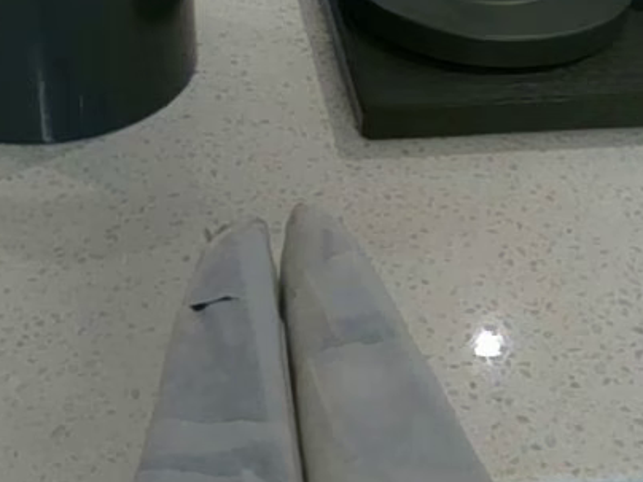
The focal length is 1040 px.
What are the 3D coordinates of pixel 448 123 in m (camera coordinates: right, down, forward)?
(0.052, -0.050, 0.458)

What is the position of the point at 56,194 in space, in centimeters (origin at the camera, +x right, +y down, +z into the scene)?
(-11.0, -1.9, 41.6)

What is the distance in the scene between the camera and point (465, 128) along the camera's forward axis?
1.513 feet

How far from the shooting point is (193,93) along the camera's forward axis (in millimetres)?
480

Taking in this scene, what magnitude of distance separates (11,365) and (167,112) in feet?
0.534

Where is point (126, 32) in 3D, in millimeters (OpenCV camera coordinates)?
(-83, -87, 432)

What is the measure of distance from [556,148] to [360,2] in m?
0.128

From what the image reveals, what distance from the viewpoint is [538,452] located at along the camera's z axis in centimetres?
33.4

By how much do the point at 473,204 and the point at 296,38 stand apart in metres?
0.146

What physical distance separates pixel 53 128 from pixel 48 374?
136mm

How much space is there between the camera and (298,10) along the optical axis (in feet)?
1.790

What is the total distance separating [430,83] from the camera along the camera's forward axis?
49.5 cm

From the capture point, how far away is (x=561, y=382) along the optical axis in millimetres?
358

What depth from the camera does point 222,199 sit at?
421mm

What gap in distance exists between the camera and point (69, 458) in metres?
0.318

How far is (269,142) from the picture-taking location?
0.455 m

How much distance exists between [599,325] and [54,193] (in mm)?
216
